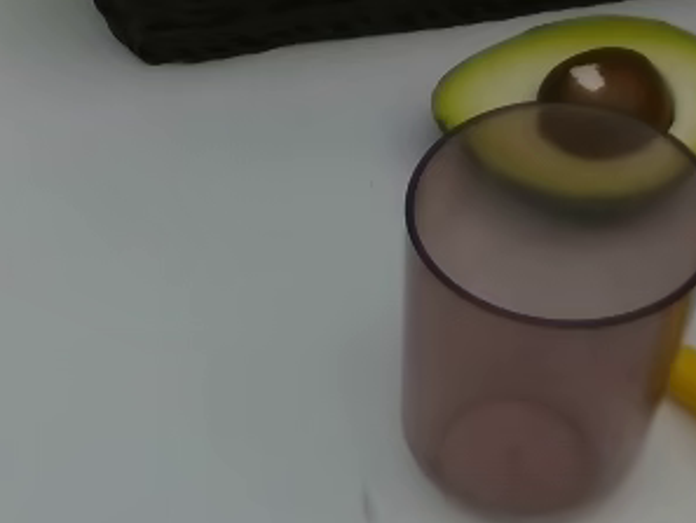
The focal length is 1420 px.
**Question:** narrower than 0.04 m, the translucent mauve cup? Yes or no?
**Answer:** No

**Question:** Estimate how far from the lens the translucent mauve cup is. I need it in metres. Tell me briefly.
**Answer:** Somewhere near 0.301 m.

